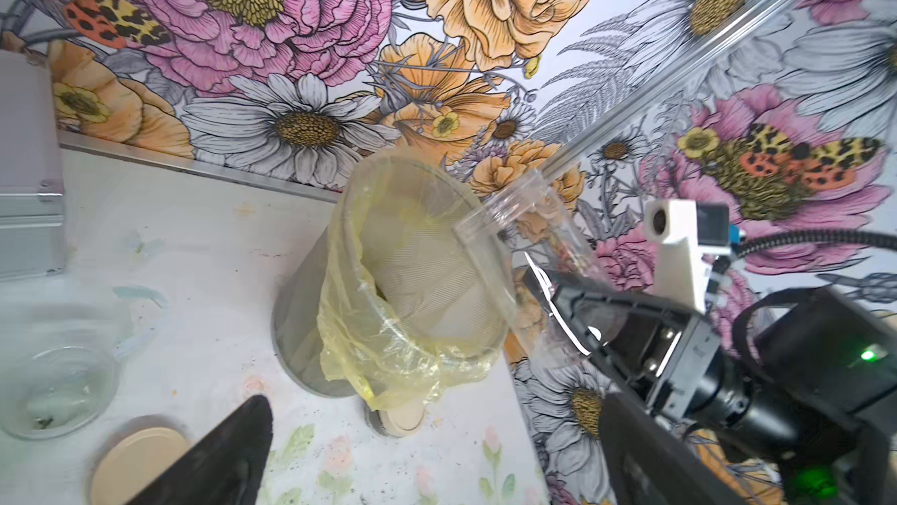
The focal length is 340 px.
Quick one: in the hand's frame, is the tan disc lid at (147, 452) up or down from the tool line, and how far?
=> 27.8 cm down.
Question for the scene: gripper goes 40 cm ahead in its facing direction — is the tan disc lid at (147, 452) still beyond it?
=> No.
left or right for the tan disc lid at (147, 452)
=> Left.
